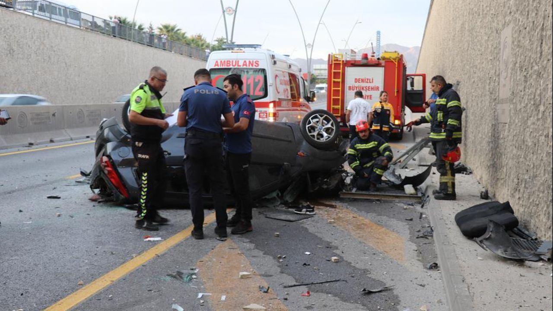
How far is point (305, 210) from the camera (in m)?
8.172
